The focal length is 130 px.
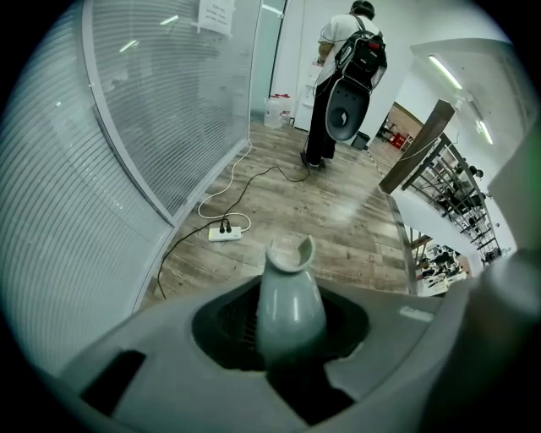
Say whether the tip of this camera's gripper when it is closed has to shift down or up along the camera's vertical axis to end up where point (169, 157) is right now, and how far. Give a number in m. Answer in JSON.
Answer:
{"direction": "up", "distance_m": 0.375}

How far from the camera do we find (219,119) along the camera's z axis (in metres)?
0.877

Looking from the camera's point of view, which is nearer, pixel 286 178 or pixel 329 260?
pixel 329 260

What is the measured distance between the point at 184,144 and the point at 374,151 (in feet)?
11.551

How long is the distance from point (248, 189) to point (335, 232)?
0.805m

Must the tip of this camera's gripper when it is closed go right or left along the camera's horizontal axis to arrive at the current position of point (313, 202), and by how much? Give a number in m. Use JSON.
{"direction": "right", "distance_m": 0.341}

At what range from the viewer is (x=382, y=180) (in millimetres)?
1461

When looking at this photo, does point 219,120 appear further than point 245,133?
No

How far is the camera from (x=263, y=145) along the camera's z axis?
1576 mm

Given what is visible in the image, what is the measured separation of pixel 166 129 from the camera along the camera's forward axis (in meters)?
0.484

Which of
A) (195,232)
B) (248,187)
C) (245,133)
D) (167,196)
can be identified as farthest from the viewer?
(245,133)

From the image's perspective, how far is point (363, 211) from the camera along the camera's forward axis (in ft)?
3.780

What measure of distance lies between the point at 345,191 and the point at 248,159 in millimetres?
1117

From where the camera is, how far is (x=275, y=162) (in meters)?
1.370

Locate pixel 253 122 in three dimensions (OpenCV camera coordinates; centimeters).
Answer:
(-38.6, -168.1, 205.2)

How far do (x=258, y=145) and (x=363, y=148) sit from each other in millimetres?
2180

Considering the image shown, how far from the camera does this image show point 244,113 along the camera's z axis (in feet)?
3.919

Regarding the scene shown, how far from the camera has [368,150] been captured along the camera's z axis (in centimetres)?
231.6

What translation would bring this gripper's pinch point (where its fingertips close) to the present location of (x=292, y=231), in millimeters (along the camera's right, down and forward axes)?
(129, 78, 811)

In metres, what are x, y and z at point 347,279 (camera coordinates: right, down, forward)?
(0.505, 0.461, 0.760)

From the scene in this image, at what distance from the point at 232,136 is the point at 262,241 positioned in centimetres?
111.6

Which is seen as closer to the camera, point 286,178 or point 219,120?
point 219,120

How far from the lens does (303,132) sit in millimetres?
2075

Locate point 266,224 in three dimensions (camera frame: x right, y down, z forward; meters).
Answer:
(-0.054, 0.082, 0.923)

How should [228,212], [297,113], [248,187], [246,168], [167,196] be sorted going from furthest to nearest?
[297,113], [246,168], [248,187], [228,212], [167,196]

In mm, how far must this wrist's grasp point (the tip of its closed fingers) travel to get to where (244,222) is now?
826

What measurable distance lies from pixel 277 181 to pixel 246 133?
33.47 inches
